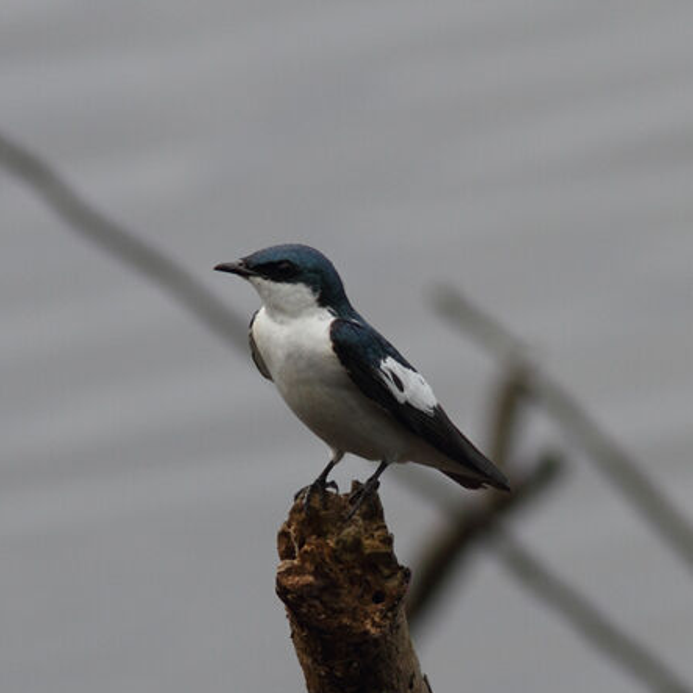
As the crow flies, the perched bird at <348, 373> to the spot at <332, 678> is 6.6 inches.
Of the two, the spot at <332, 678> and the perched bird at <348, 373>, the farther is the perched bird at <348, 373>.
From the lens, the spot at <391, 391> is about 35.9 inches away.
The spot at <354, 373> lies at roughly 36.0 inches from the camera.
